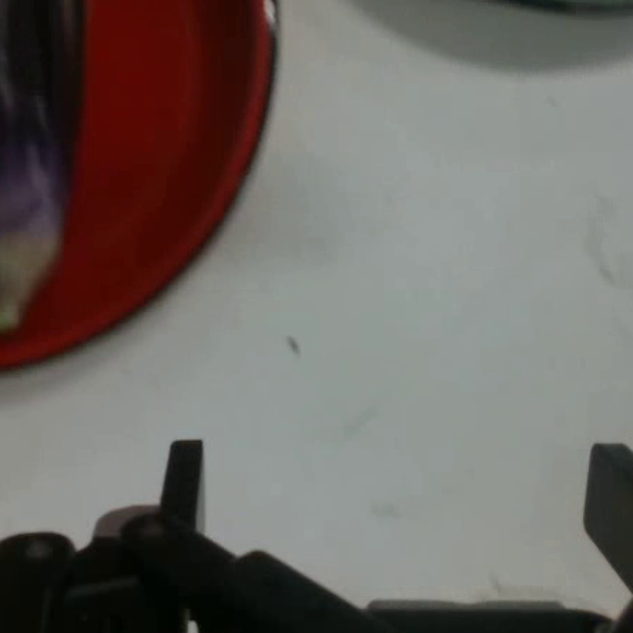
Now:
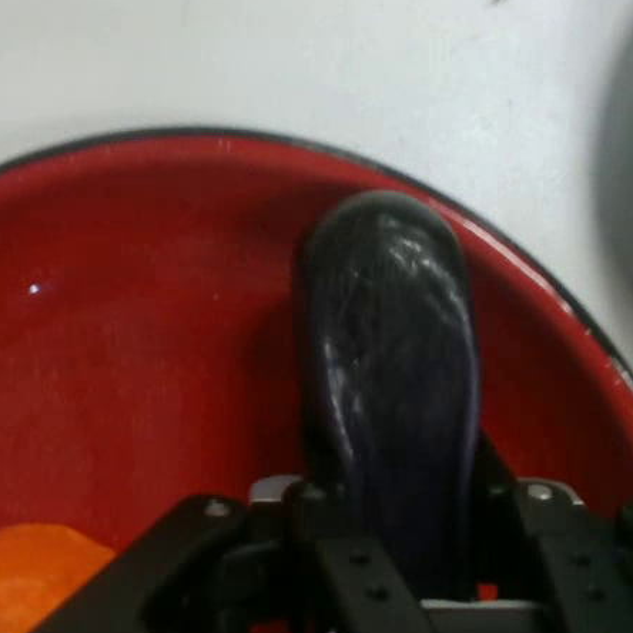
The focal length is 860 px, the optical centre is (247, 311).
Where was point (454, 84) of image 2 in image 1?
out of view
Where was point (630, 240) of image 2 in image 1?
out of view
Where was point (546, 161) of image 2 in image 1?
out of view
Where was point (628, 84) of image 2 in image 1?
out of view
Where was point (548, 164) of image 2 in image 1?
out of view
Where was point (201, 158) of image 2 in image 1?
out of view
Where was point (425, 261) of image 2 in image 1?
out of view
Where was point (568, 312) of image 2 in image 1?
out of view
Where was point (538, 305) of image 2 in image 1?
out of view
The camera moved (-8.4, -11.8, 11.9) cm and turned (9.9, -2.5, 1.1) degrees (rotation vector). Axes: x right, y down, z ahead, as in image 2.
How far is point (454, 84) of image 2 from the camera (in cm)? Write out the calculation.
In image 1: out of view, so can't triangulate
Estimated depth ≈ 25.8 cm
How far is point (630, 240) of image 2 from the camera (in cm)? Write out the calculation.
In image 1: out of view, so can't triangulate
Estimated depth ≈ 24.8 cm
